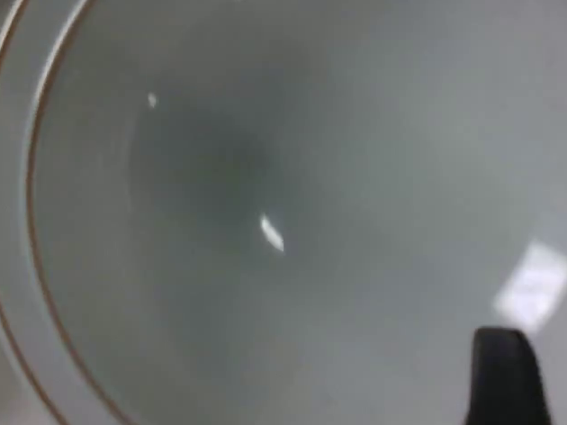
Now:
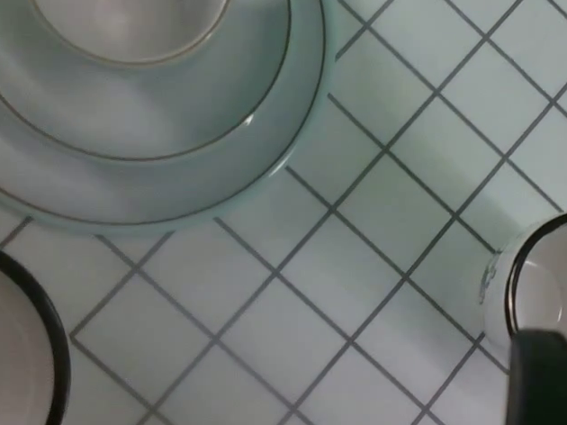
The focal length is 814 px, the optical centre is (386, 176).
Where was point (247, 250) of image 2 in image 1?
out of view
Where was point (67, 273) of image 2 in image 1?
out of view
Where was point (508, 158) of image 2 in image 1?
out of view
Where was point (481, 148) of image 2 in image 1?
out of view
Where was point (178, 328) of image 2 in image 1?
out of view
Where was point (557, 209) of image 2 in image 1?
out of view
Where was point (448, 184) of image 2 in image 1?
out of view
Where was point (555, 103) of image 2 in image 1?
out of view
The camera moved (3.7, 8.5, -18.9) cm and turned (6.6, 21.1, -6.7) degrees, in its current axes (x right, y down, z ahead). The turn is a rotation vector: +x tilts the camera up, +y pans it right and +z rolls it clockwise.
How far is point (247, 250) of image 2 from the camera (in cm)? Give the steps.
In image 1: out of view, so can't triangulate
Estimated depth ≈ 37.7 cm
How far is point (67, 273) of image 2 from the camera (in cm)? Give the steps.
In image 1: out of view, so can't triangulate
Estimated depth ≈ 35.8 cm
